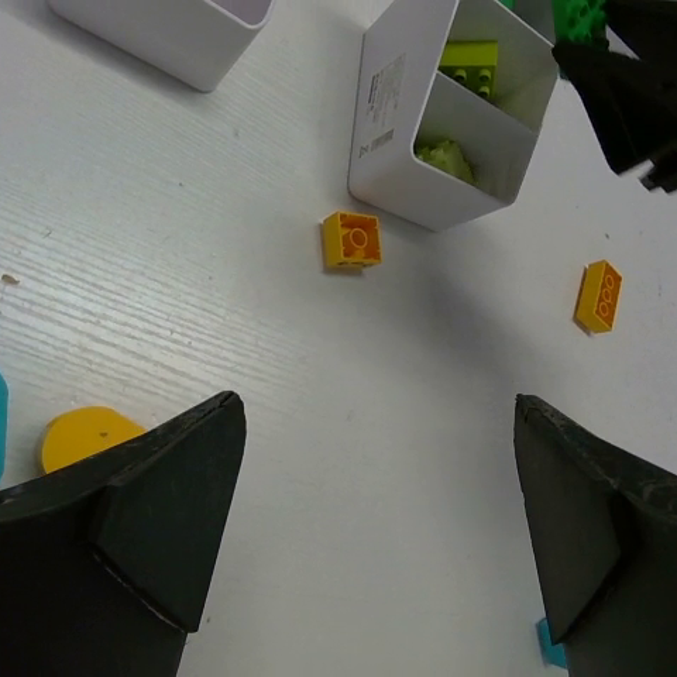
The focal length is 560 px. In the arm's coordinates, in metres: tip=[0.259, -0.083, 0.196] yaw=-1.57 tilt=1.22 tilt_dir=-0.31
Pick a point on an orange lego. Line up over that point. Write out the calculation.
Orange lego: at (600, 292)
Spot straight below the gripper: (162, 435)
Error right in the image ≈ 0.379 m
Error up in the image ≈ 0.149 m
Image right, in the arm's axes = (cos(yaw), sin(yaw)) = (cos(-1.57), sin(-1.57)) = (0.001, -1.000)
Image up, in the arm's axes = (-sin(yaw), cos(yaw)) = (1.000, 0.001)
Move = error right · image right + error up · image up = 0.379 · (0.001, -1.000) + 0.149 · (1.000, 0.001) = (0.149, -0.379) m
Goal = tip + move = (0.259, -0.083) + (0.149, -0.379) = (0.408, -0.462) m
Distance to move = √(0.149² + (-0.379)²) = 0.407 m
Lined up to begin with (within 0.02 m)? 0.407 ≥ 0.02, so no
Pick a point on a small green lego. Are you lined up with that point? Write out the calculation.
Small green lego: at (468, 62)
Spot straight below the gripper: (162, 435)
Error right in the image ≈ 0.141 m
Error up in the image ≈ 0.243 m
Image right, in the arm's axes = (cos(yaw), sin(yaw)) = (cos(-1.57), sin(-1.57)) = (0.001, -1.000)
Image up, in the arm's axes = (-sin(yaw), cos(yaw)) = (1.000, 0.001)
Move = error right · image right + error up · image up = 0.141 · (0.001, -1.000) + 0.243 · (1.000, 0.001) = (0.243, -0.141) m
Goal = tip + move = (0.259, -0.083) + (0.243, -0.141) = (0.502, -0.224) m
Distance to move = √(0.243² + (-0.141)²) = 0.281 m
Lined up (within 0.02 m)? 0.281 ≥ 0.02, so no
